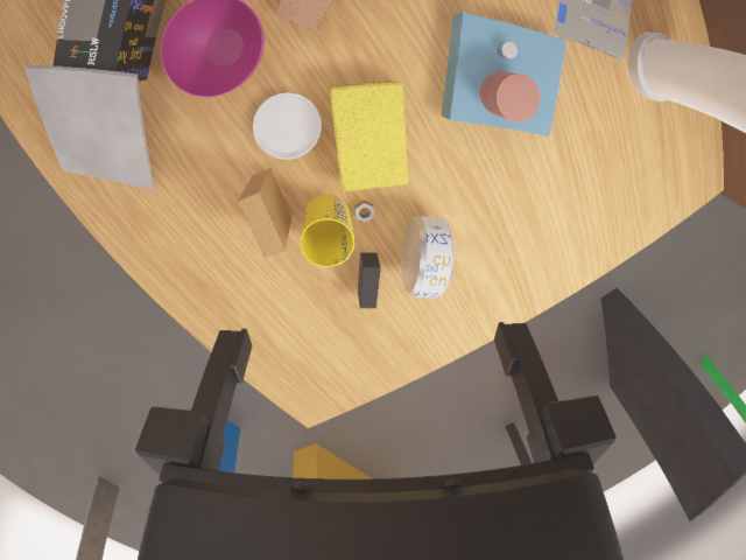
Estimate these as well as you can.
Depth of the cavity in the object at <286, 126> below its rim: 0.008 m
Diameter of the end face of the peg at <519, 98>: 0.045 m
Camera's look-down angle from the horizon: 56°
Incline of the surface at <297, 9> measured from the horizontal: 24°
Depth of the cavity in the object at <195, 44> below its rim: 0.047 m
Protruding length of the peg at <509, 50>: 0.012 m
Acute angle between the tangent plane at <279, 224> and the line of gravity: 1°
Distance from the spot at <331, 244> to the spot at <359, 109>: 0.144 m
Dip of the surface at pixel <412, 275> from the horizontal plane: 89°
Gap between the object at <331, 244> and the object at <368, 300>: 0.035 m
